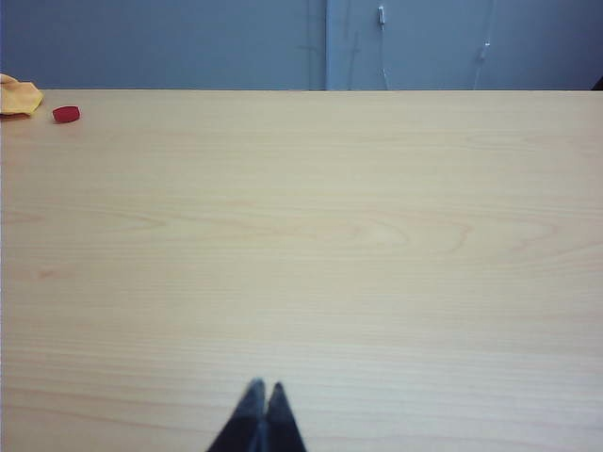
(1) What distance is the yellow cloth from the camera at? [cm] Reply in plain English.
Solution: The yellow cloth sits about 59.7 cm away.
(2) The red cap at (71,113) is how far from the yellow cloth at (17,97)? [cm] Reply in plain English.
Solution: Best guess: 8.9 cm.
